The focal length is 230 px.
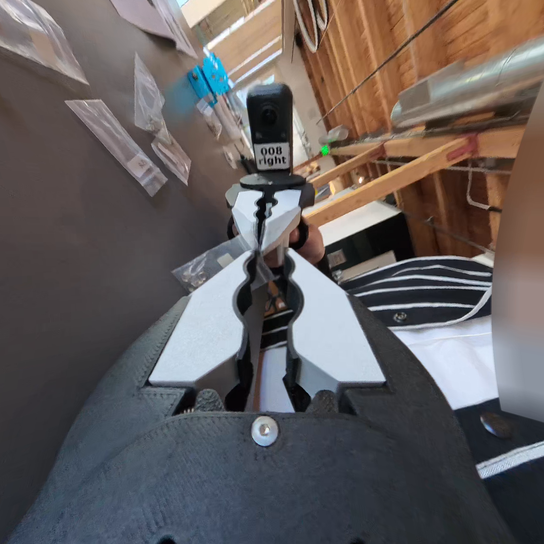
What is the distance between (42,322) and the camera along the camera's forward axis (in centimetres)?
7.9

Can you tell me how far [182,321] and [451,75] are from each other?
333.3cm

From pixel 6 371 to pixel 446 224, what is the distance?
16.121ft

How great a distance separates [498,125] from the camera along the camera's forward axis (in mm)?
2090

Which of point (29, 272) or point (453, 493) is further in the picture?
point (29, 272)

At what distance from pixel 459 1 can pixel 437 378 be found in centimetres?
418.8

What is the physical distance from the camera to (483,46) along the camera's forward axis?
236.9 centimetres

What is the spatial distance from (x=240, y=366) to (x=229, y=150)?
0.484 meters

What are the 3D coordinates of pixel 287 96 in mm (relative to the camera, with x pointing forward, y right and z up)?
(213, 15, 164)

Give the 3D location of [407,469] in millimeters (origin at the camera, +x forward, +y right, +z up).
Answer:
(44, 26, -38)

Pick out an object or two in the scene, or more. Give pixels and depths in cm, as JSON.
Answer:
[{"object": "blue bracket", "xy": [207, 79], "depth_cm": 41.5}, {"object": "dark bench", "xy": [73, 235], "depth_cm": 10.1}]

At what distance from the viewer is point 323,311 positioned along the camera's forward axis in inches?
3.43

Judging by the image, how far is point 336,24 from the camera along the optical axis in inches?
195.77

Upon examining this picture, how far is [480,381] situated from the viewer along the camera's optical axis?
0.560ft

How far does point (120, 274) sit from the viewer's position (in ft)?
0.377

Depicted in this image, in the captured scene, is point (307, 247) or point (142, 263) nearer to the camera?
point (142, 263)

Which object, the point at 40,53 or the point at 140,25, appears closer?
the point at 40,53

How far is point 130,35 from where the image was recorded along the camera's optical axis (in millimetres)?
247
